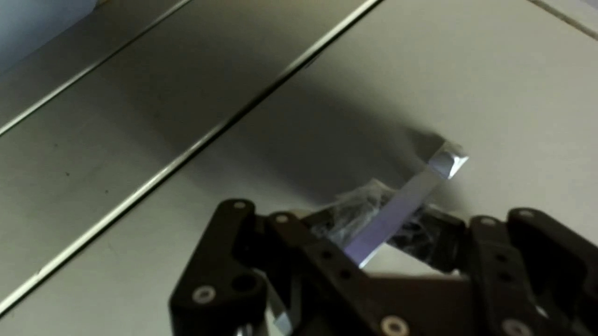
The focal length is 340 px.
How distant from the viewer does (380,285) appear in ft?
0.272

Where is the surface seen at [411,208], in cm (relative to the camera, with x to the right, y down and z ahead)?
(4.4, 1.6, 13.9)

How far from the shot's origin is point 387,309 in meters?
0.073

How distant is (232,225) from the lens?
116 mm

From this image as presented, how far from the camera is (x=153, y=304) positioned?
6.73 inches

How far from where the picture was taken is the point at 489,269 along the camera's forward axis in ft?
0.283

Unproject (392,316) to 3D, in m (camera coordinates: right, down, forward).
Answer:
(0.019, 0.031, 0.071)

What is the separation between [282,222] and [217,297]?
38mm

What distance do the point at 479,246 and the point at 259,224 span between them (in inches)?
2.90

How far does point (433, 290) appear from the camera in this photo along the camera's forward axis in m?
0.091

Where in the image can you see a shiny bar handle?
(413, 192)

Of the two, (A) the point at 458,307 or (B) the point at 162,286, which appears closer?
(A) the point at 458,307

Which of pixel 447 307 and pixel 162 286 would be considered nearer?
pixel 447 307

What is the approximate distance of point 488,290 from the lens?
0.078 metres

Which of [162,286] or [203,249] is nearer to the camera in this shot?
[203,249]

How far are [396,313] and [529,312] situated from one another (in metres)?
0.028

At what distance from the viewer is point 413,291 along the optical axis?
0.089 m

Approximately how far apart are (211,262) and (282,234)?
0.080 feet
